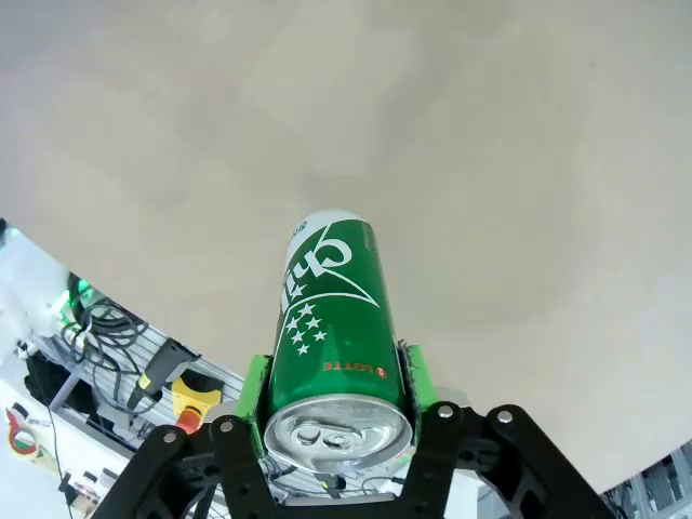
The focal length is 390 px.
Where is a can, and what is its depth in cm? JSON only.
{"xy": [337, 397], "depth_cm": 10.6}
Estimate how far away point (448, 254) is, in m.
0.282
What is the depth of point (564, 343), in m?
0.318
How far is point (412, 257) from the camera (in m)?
0.287
